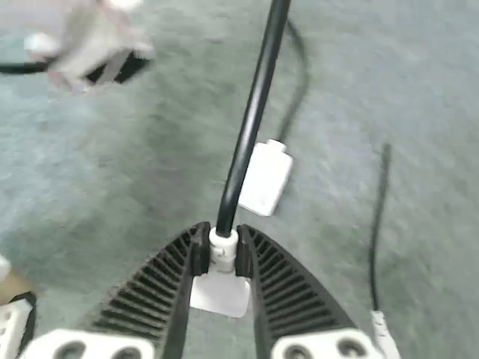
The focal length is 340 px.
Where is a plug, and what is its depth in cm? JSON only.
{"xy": [270, 166], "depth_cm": 26.4}
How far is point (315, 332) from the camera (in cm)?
8.0
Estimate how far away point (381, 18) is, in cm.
32.6
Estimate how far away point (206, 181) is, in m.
0.276
